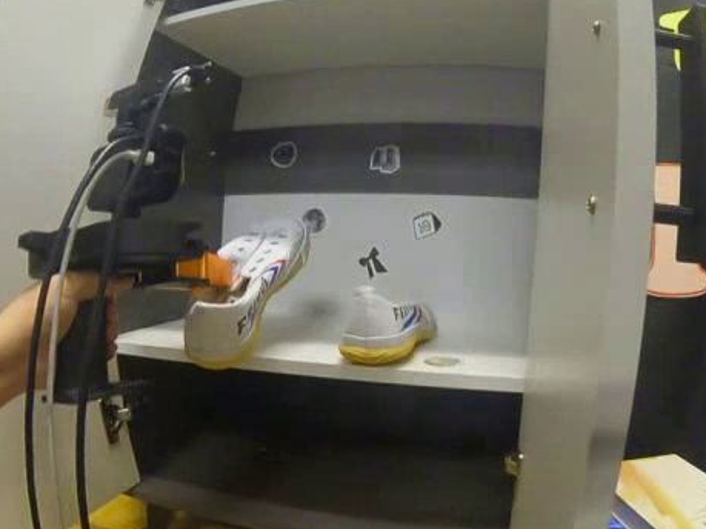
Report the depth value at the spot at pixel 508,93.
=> 668 mm
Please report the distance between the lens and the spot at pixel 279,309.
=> 765 mm
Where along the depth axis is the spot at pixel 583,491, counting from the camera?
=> 157 mm
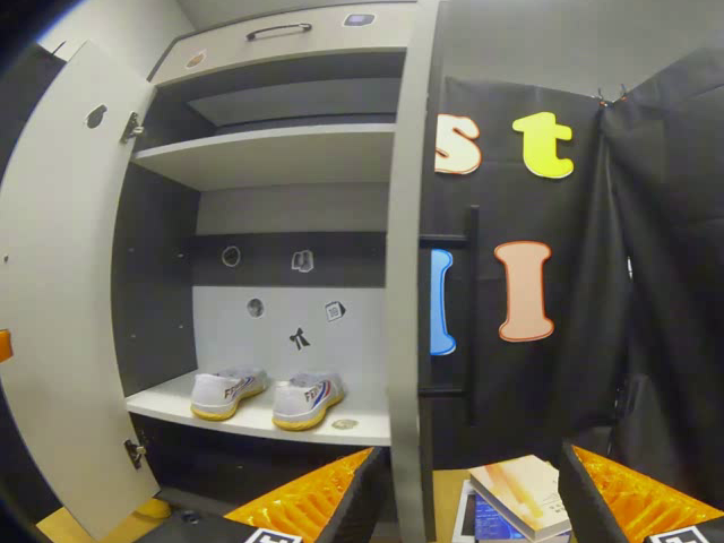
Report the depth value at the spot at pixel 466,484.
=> 660 mm
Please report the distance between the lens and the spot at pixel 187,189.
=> 708 mm
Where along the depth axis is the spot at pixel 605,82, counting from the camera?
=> 1025 mm
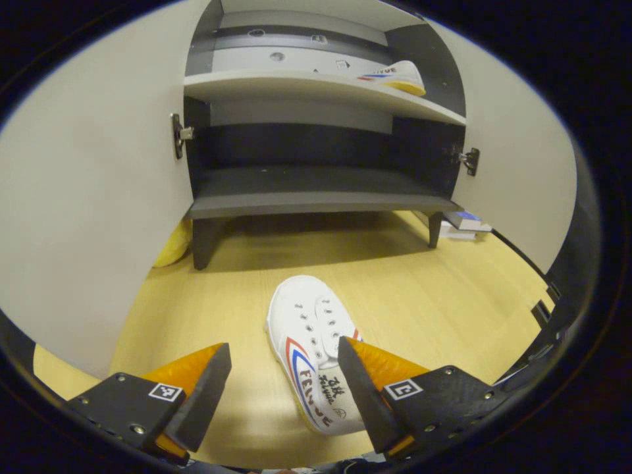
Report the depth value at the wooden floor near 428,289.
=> 317 mm
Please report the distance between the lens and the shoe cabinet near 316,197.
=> 291 mm
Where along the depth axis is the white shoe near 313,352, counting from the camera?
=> 174 mm
